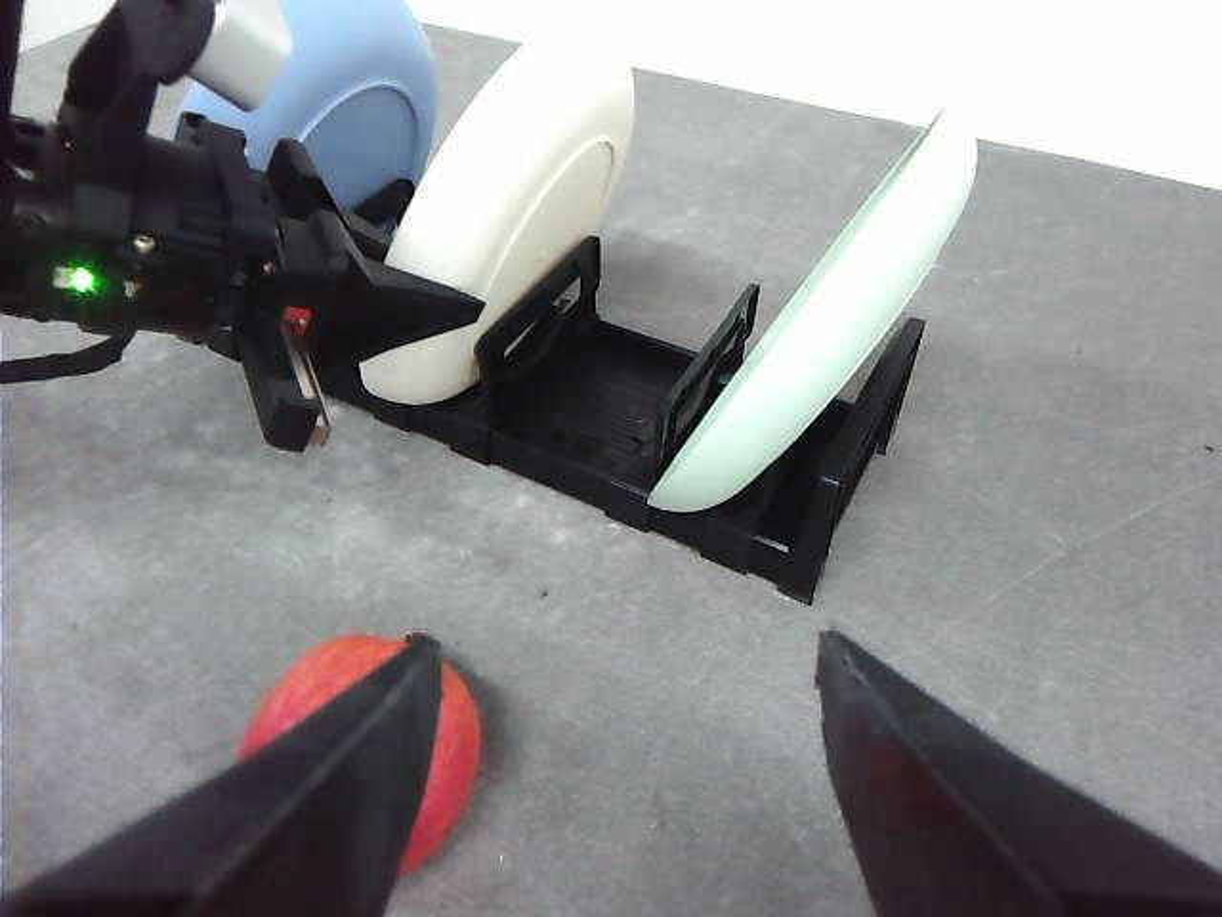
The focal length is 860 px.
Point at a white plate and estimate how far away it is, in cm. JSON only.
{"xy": [842, 310], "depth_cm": 27.2}
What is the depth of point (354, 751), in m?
0.092
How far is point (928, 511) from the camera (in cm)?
41.7
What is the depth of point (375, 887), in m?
0.099
